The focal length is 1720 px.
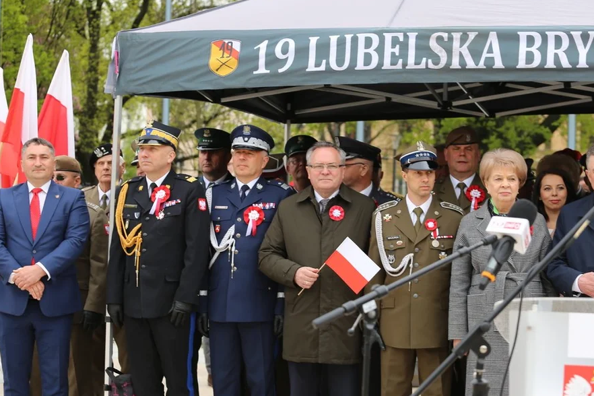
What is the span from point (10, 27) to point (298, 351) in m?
26.2

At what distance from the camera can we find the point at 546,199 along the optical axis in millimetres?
11091

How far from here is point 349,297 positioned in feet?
35.2

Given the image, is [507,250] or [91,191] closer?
[507,250]

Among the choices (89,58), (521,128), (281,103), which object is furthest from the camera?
(89,58)

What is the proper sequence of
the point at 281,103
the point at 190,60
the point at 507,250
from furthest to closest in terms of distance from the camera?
the point at 281,103 → the point at 190,60 → the point at 507,250

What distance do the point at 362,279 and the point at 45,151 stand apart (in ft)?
8.19

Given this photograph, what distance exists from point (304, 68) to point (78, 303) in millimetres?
2502

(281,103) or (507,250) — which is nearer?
(507,250)

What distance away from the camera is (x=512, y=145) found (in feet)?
109

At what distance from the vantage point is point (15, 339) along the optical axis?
36.7 feet

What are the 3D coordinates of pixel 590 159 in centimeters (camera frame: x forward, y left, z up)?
(962, -164, 22)

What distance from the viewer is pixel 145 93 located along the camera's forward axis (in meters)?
10.7

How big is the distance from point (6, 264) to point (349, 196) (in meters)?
2.23

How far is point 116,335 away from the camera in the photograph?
12.3 meters

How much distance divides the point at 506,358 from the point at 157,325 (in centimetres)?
231

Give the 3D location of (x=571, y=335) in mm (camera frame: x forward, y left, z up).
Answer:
(6405, -1022, -513)

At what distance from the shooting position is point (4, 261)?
1097 cm

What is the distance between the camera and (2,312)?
11221 mm

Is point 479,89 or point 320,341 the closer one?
point 320,341

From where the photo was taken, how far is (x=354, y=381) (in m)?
10.7

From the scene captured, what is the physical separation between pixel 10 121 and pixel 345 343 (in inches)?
155

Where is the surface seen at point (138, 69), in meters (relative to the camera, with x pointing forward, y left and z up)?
(10.70, 0.98, 0.80)
